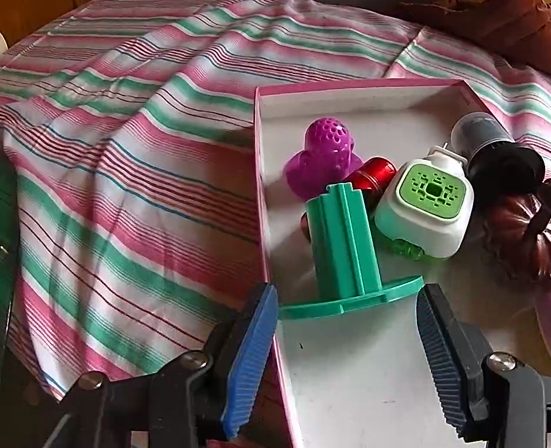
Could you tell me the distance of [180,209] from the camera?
248 mm

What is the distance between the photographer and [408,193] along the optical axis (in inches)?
7.11

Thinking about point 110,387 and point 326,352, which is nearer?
point 110,387

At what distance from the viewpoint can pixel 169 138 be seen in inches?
11.70

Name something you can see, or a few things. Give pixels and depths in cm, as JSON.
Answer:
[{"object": "pink-edged white tray", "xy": [383, 443], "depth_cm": 14.5}, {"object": "red cylinder", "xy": [375, 176], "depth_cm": 21.1}, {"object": "purple ball toy", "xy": [324, 155], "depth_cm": 21.8}, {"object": "black-and-grey cylinder", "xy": [495, 148], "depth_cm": 18.7}, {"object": "brown pumpkin", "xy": [524, 238], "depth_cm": 16.4}]

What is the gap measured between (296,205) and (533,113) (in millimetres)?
266

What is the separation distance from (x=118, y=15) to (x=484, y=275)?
2.183 ft

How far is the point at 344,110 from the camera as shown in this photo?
29.0 cm

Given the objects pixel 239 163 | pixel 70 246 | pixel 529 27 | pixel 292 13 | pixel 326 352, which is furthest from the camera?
pixel 292 13

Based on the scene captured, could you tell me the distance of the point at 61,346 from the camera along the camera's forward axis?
0.19 metres

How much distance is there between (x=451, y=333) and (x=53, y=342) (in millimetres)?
222

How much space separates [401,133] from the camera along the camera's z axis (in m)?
0.27

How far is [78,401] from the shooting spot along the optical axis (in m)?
0.07

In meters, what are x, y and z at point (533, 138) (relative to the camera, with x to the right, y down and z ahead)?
(0.234, -0.077, 0.263)

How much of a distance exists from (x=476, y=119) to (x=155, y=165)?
0.25 metres

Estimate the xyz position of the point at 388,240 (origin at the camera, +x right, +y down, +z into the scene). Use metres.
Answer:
(0.060, 0.009, 0.187)

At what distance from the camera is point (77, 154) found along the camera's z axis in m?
0.30

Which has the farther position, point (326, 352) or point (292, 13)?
point (292, 13)
